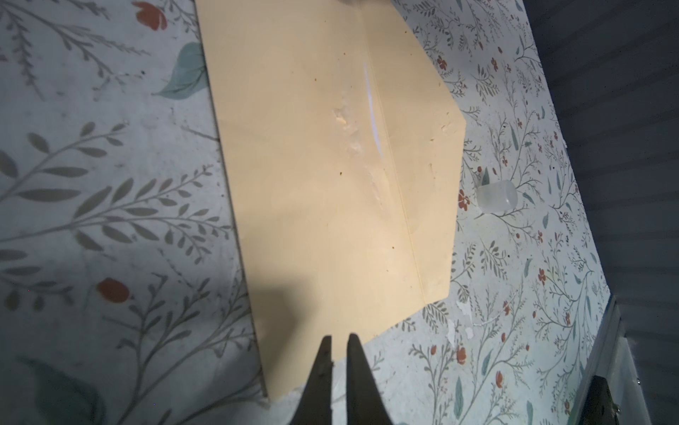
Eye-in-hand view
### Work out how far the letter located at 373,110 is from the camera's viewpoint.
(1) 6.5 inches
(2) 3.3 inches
1

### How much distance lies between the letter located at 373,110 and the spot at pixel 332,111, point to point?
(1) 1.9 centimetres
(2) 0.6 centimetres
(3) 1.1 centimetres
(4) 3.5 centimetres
4

